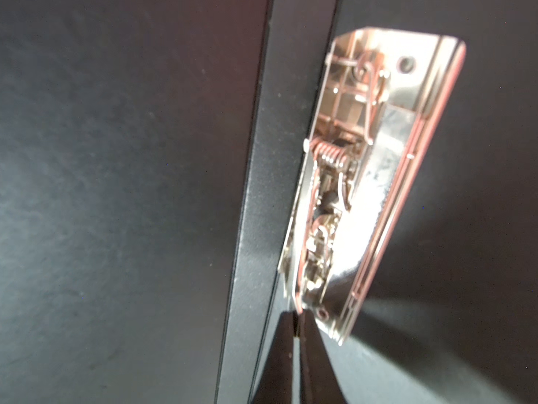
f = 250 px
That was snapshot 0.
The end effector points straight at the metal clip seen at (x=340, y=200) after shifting 2 centimeters right and 5 centimeters up.
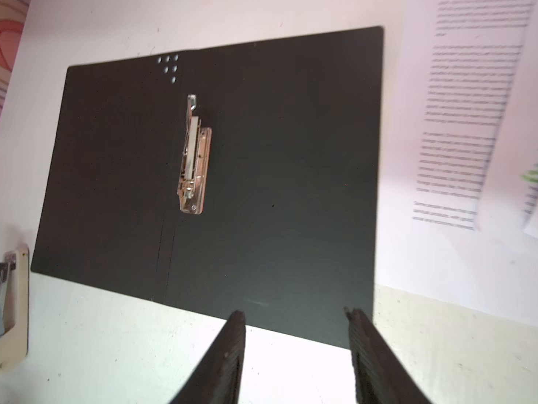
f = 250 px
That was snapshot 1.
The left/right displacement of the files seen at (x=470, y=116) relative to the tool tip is 17 centimeters right.
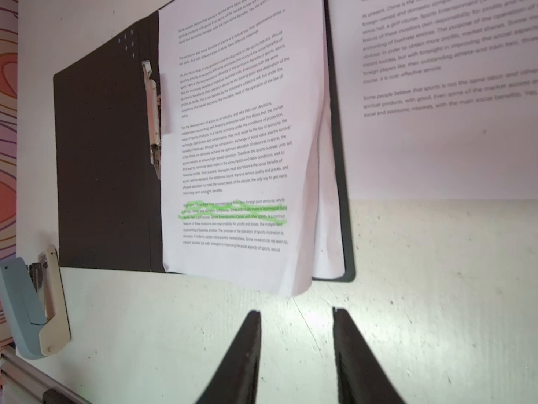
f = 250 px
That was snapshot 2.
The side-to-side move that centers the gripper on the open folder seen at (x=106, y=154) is 27 centimeters left.
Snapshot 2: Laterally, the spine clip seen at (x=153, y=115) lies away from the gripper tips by 16 centimeters left.
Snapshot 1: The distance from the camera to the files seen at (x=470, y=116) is 23 centimeters.
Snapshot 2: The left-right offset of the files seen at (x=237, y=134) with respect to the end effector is 6 centimeters left.
